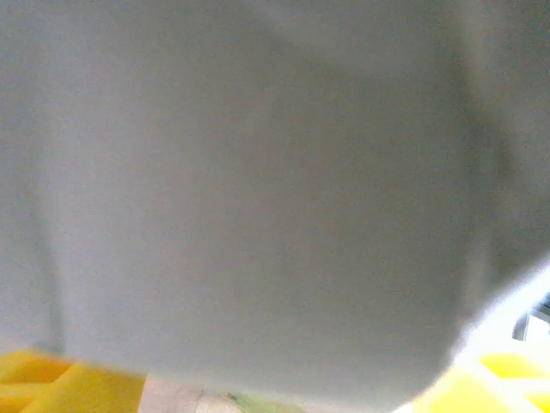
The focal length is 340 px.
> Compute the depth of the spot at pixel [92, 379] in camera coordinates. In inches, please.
about 2.6 inches
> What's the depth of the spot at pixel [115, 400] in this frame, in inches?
about 2.9 inches
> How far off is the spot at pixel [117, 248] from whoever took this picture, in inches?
about 2.6 inches
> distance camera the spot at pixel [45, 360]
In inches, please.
about 2.8 inches
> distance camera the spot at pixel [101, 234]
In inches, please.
about 2.6 inches
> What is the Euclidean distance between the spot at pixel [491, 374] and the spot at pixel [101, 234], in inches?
about 3.1 inches
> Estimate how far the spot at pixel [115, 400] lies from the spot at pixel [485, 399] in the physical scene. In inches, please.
about 2.9 inches
